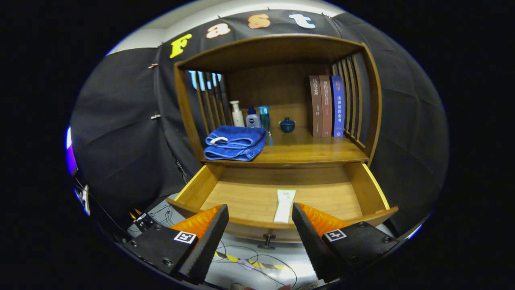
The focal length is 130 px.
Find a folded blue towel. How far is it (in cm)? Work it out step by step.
Position in the image: (234, 143)
Edges: (205, 142), (265, 144)
Span in the image = √((265 − 205)² + (144 − 142)²) = 60 px
Actual span ≈ 19.7 cm
Distance from the camera = focal length × actual span / span in the image = 130 × 19.7 / 60 = 42.7 cm
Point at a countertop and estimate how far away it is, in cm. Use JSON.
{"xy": [314, 151], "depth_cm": 38.1}
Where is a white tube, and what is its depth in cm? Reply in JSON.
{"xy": [284, 205], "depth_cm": 32.6}
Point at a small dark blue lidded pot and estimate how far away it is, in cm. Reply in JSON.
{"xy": [287, 125], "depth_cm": 52.5}
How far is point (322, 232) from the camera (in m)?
0.076
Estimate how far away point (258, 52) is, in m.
0.316
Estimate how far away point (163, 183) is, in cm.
111.0
